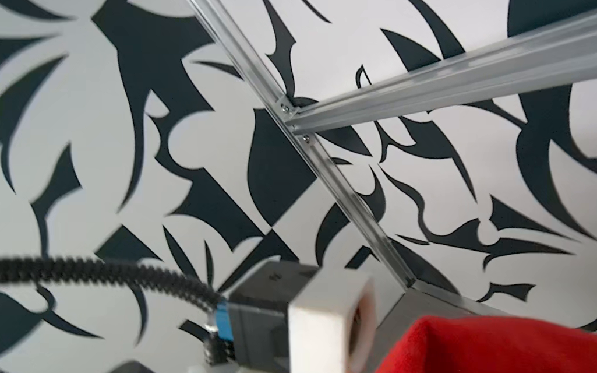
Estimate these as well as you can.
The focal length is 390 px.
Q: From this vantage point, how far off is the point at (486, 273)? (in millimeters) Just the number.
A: 587
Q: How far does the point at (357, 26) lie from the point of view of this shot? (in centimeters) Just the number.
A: 45
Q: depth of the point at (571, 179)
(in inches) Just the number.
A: 14
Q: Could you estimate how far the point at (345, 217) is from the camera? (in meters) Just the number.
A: 0.80
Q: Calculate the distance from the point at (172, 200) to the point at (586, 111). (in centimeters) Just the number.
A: 59
